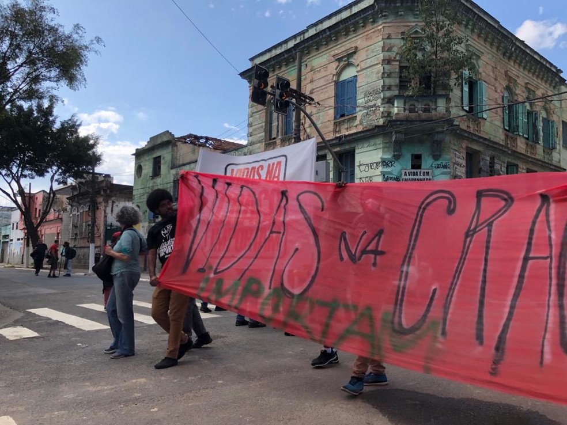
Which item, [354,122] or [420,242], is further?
[354,122]

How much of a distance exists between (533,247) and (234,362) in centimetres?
321

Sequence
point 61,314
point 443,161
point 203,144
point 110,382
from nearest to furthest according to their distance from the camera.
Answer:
point 110,382 < point 61,314 < point 443,161 < point 203,144

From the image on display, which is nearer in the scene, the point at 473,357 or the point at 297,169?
the point at 473,357

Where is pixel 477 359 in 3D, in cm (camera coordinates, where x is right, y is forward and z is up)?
(125, 296, -95)

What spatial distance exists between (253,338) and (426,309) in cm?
339

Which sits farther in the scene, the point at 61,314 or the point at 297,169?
the point at 61,314

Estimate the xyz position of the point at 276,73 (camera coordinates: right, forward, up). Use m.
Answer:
(-0.34, 21.50, 6.53)

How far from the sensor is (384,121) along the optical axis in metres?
16.4

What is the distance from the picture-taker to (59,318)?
25.8 feet

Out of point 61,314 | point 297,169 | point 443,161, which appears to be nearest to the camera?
point 297,169

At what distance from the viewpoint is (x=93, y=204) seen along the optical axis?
94.5 ft

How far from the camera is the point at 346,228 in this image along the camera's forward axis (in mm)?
3799

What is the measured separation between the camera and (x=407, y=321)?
3.31 metres

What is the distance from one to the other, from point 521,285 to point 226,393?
2.47m

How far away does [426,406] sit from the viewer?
3600 millimetres

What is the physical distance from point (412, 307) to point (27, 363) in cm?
414

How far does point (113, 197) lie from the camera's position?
37.9 metres

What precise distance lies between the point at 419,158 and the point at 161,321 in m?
13.5

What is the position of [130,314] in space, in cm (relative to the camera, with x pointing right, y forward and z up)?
(-168, 504, -112)

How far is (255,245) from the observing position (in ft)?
14.1

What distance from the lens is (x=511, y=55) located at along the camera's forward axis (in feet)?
64.6

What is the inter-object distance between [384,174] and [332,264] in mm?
12968
